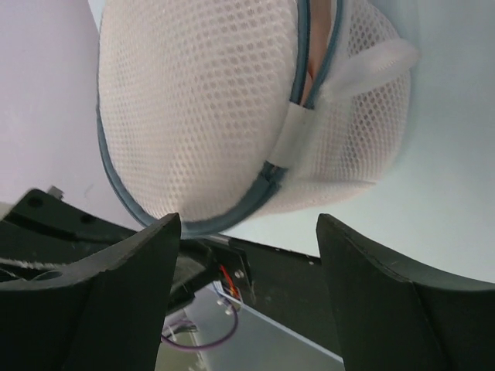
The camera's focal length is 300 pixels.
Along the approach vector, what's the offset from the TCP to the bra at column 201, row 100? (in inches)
1.4 in along the approach axis.
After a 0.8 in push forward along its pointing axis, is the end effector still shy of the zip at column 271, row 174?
No
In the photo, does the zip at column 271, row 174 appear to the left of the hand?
No
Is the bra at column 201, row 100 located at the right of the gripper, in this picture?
No
